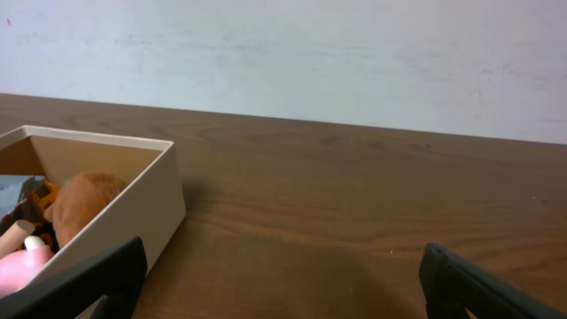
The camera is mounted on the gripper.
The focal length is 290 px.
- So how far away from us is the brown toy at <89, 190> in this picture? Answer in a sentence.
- The brown toy at <89, 190> sits 243mm from the camera.
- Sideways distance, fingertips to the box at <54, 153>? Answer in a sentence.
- To line the gripper up with the box, it needs to move 266mm left.
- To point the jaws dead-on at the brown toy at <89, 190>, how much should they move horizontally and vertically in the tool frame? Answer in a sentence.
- To line the gripper up with the brown toy at <89, 190> in its own frame, it should move 164mm left and 55mm down.
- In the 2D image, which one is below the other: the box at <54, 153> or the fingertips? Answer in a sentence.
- In the 2D image, the fingertips are below the box at <54, 153>.
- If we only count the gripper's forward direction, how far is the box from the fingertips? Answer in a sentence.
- To be level with the box, the gripper must still advance 231mm.
